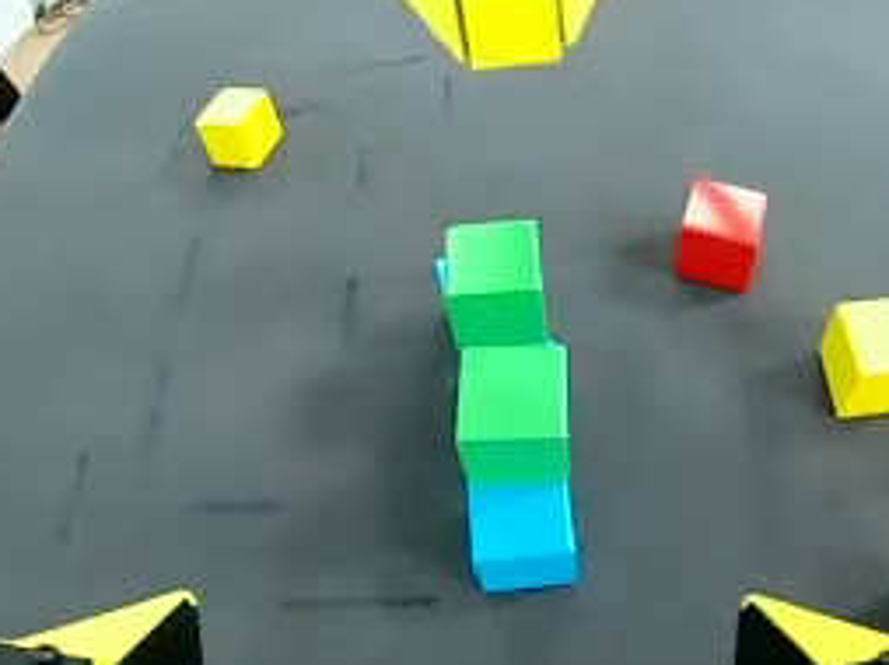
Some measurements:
Is the green cube at pixel x=512, y=425 broader than 0.6 inches?
[A] Yes
[B] No
Answer: A
in this photo, which way does the red cube at pixel x=722, y=232 have to slide to end up at the yellow cube at pixel x=876, y=365: right or left?
[A] right
[B] left
Answer: A
right or left: where does the green cube at pixel x=512, y=425 have to go to get to the yellow cube at pixel x=876, y=365?
[A] left
[B] right
Answer: B
In the displayed image, does the green cube at pixel x=512, y=425 lie down or up relative to the red cube at pixel x=722, y=232?
[A] up
[B] down
Answer: B
To place the yellow cube at pixel x=876, y=365 at the red cube at pixel x=722, y=232, would a person move it down or up in the picture?
[A] down
[B] up
Answer: B
